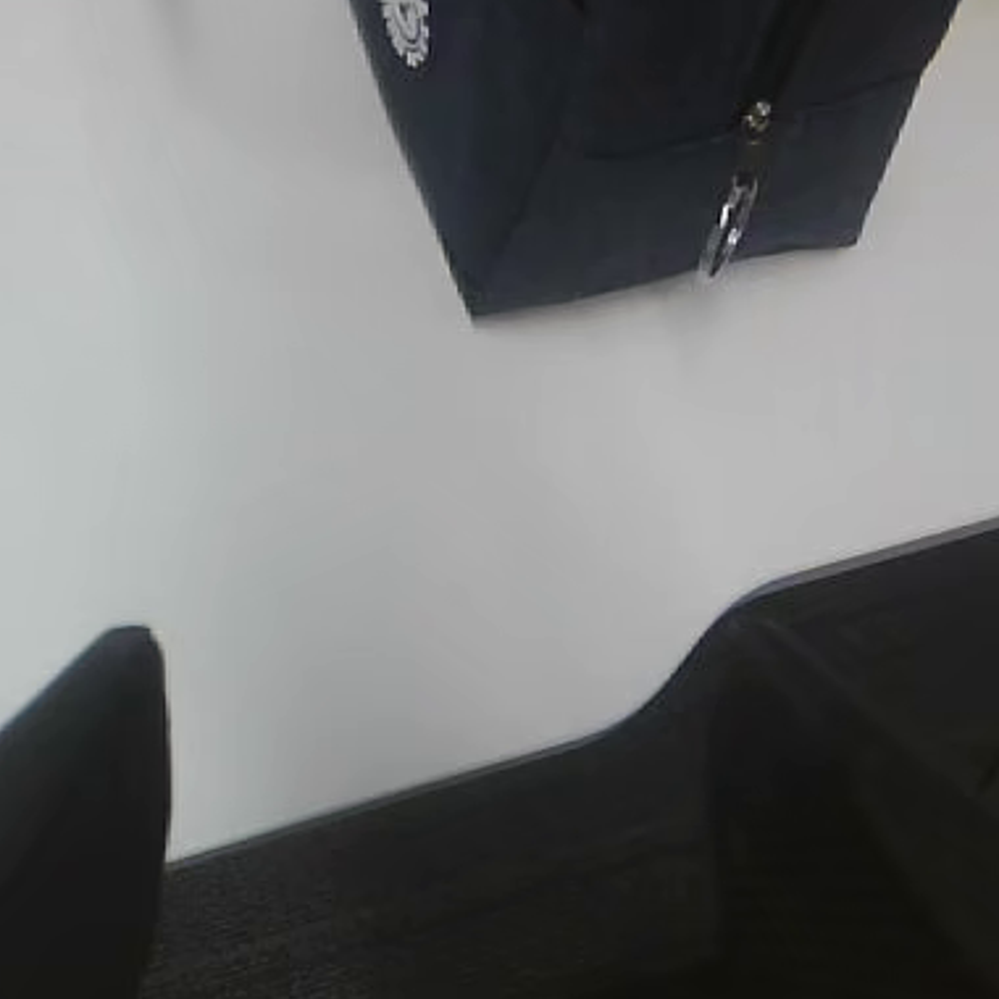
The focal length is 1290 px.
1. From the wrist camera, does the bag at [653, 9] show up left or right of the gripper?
right
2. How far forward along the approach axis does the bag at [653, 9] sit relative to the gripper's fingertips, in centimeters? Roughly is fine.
16 centimeters
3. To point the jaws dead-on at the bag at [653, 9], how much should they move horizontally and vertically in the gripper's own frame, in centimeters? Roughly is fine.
4 centimeters right / 5 centimeters up
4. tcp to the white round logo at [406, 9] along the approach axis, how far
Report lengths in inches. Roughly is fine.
10 inches
